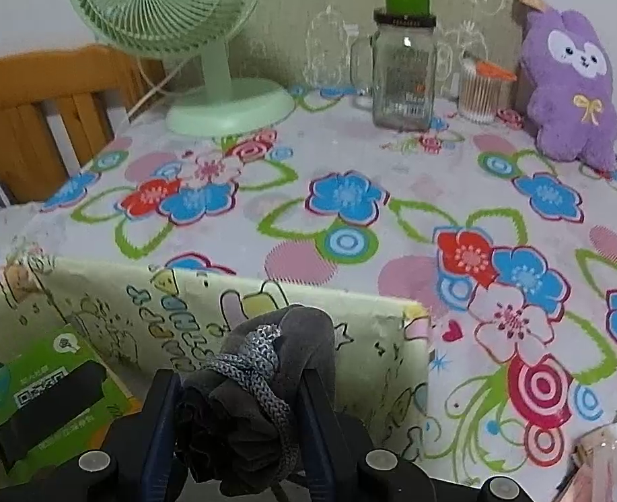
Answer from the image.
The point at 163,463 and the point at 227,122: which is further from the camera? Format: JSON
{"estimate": "point at 227,122"}

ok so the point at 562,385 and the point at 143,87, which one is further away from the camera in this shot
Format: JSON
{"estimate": "point at 143,87"}

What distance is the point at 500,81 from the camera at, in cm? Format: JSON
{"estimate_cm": 46.9}

